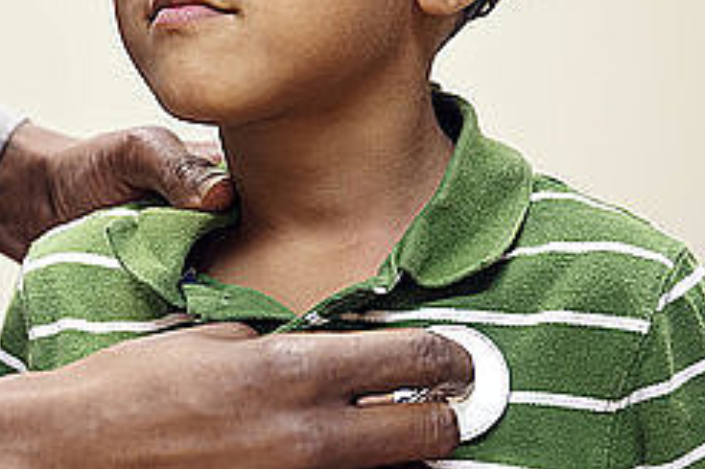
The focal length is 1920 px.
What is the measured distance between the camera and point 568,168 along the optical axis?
8.30ft

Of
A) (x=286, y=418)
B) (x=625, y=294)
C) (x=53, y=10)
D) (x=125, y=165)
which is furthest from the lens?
(x=53, y=10)

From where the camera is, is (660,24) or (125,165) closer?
(125,165)

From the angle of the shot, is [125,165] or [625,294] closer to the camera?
[625,294]

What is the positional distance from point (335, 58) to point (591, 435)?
220 mm

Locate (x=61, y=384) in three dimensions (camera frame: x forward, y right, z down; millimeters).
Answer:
(776, -118, 61)

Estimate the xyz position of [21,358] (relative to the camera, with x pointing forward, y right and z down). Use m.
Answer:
(1.03, -0.18, 0.07)

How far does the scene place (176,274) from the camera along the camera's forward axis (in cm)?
97

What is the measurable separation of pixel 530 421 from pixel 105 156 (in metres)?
0.36

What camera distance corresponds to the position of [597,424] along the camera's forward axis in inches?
36.5

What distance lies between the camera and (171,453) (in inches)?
30.5

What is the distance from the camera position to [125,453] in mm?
769

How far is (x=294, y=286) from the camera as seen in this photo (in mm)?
983

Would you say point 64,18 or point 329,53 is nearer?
point 329,53

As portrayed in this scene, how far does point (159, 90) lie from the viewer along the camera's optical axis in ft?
3.08

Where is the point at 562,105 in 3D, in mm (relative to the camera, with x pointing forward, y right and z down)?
(2521, 270, -167)

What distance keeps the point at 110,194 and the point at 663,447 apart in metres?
0.39

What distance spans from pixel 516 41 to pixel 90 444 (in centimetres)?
181

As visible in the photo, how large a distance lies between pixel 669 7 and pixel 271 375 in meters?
1.82

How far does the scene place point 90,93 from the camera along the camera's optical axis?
7.96ft

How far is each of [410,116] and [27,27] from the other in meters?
1.48

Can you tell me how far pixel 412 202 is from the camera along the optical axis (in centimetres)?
100

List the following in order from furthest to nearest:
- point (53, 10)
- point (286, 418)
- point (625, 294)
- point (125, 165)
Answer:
1. point (53, 10)
2. point (125, 165)
3. point (625, 294)
4. point (286, 418)
